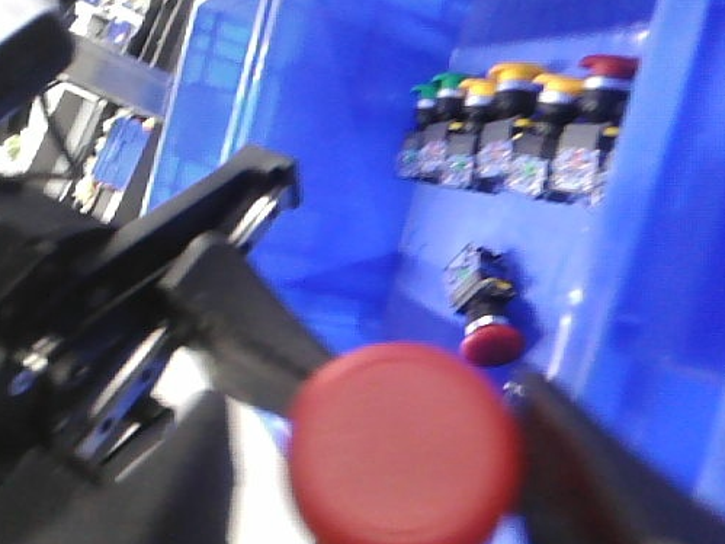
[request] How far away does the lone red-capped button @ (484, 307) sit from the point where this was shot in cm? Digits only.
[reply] 46.1
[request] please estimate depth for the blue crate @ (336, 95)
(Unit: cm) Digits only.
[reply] 57.8
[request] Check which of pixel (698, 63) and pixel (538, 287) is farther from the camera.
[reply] pixel (538, 287)
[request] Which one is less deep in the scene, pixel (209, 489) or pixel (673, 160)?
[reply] pixel (209, 489)
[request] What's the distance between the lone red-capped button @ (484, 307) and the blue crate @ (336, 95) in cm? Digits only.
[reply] 22.8
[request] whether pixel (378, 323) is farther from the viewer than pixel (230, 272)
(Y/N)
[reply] Y
